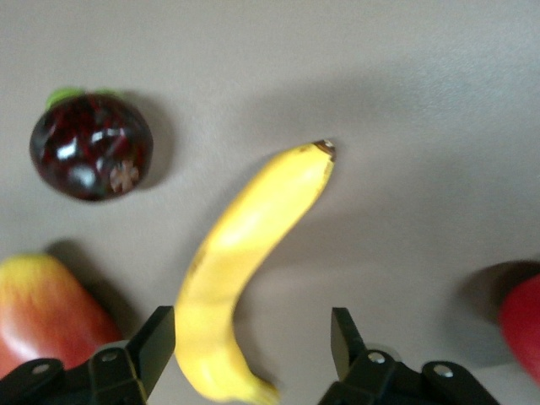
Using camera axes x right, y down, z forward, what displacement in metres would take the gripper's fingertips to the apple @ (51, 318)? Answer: [-0.118, 0.003, 0.024]
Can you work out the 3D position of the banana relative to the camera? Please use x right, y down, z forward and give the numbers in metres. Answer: [0.005, -0.008, 0.180]
